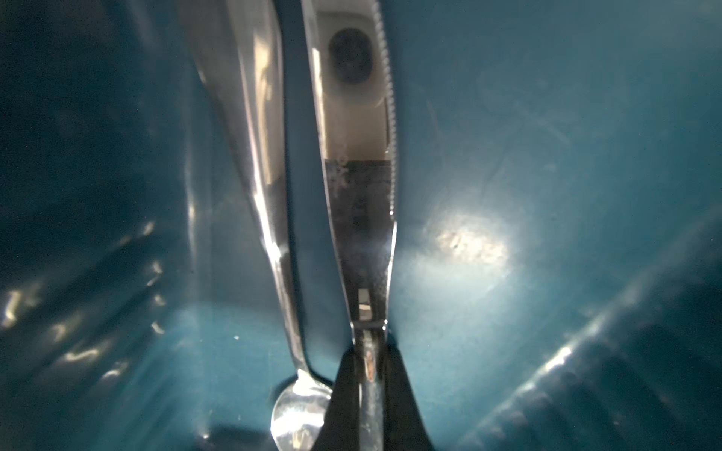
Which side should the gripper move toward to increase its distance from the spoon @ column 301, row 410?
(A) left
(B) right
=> B
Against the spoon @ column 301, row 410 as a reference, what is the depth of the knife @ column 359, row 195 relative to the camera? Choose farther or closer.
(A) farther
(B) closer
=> B
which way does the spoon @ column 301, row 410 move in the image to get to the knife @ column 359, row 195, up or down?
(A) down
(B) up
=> B
